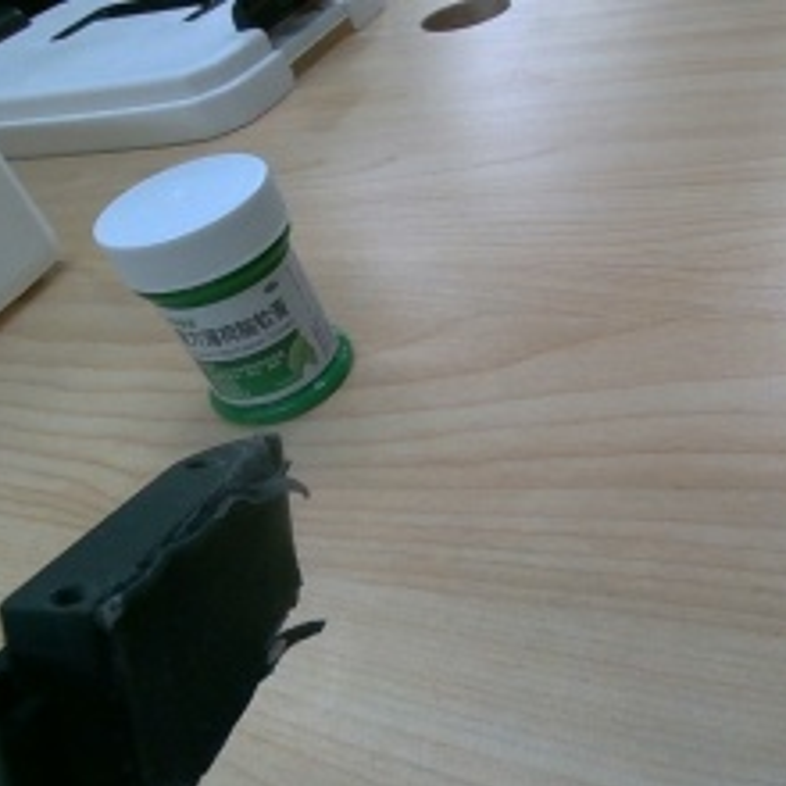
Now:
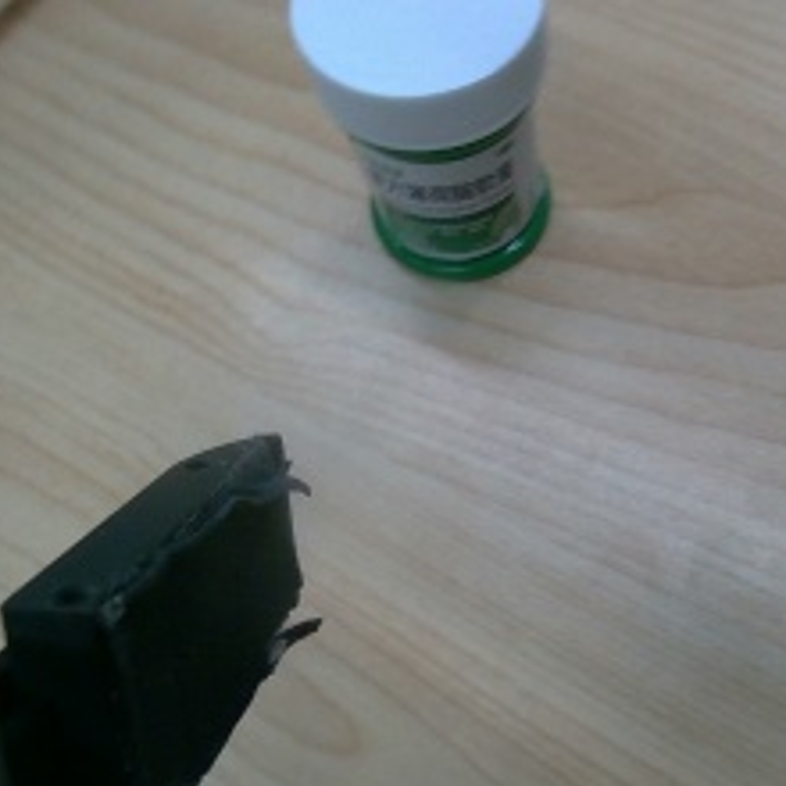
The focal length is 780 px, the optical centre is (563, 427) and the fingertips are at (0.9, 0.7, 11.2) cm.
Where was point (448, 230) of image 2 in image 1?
[250, 370]
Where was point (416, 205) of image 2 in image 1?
[215, 351]
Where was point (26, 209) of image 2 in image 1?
out of view
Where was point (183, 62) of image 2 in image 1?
[79, 351]
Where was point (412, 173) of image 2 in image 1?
[201, 318]
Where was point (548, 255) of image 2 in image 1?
[351, 387]
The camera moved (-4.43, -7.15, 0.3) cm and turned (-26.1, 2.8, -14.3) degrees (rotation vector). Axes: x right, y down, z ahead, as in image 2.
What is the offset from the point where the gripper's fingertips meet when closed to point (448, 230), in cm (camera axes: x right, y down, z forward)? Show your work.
Same point in image 1: (250, 370)
Lens distortion: small
With the camera's turn undone = (250, 370) rotated by (26.1, -2.8, 14.3) degrees = (221, -136)
Shift in y = -136 - 230 = -366 px
Pixels from centre = -136 - 427 = -563 px
Depth = (focal length * move down - pixels from centre * move ahead) / shift = (780 * (-7.15) - (-563) * 0.3) / (-366) = (-5577 - (-168.9)) / (-366) = -5408.1 / (-366) = 14.8 cm
Right of the camera = (x - centre x) * depth / focal length = (448 - 563) * 14.8 / 780 = -2.2 cm
Down from the camera = (y - centre y) * depth / focal length = (230 - 427) * 14.8 / 780 = -3.7 cm
From the fingertips = (right, down, depth) - fingertips = (-2.2, -3.7, 14.8) - (0.9, 0.7, 11.2) = (-3.1, -4.4, 3.6) cm
Would the fingertips close on that exact spot? no
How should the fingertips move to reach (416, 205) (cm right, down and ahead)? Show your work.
Same point in image 1: (215, 351)
Lens distortion: small
With the camera's turn undone = (215, 351) rotated by (26.1, -2.8, 14.3) degrees = (179, -177)
Shift in y = -177 - 205 = -382 px
Pixels from centre = -177 - 427 = -604 px
Depth = (focal length * move down - pixels from centre * move ahead) / shift = (780 * (-7.15) - (-604) * 0.3) / (-382) = (-5577 - (-181.2)) / (-382) = -5395.8 / (-382) = 14.1 cm
Right of the camera = (x - centre x) * depth / focal length = (416 - 563) * 14.1 / 780 = -2.7 cm
Down from the camera = (y - centre y) * depth / focal length = (205 - 427) * 14.1 / 780 = -4.0 cm
From the fingertips = (right, down, depth) - fingertips = (-2.7, -4.0, 14.1) - (0.9, 0.7, 11.2) = (-3.6, -4.7, 2.9) cm
Would the fingertips close on that exact spot? no
